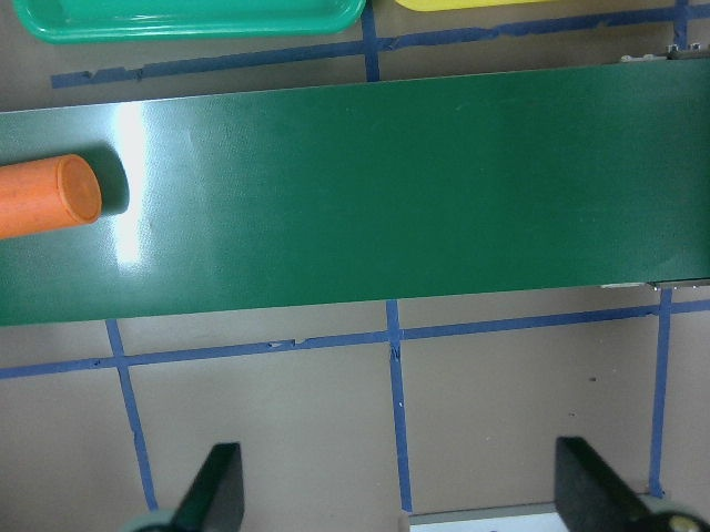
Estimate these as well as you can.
To line the hand up with the orange cylinder at (48, 194), how far left or right, and how far up or down?
[1] right by 20.6 centimeters / up by 8.4 centimeters
[2] left by 20.6 centimeters / down by 8.4 centimeters
[3] right by 20.6 centimeters / down by 8.4 centimeters
[4] left by 20.6 centimeters / up by 8.4 centimeters
Answer:
4
how far in front of the tool tip is the orange cylinder at (48, 194), along the approach
[1] 17.3 centimeters
[2] 35.1 centimeters
Answer:
1
